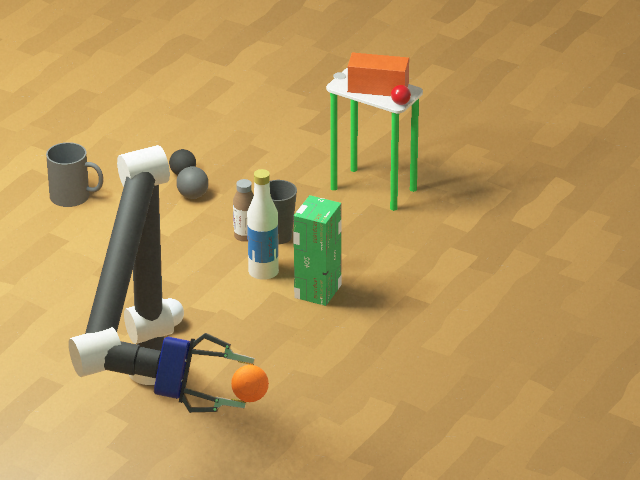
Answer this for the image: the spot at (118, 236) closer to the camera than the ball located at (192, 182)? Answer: Yes.
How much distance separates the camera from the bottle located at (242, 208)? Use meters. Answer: 4.92
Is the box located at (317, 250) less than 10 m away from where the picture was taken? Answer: Yes.
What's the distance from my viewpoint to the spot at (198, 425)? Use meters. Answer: 4.50
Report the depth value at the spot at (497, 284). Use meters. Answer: 4.85
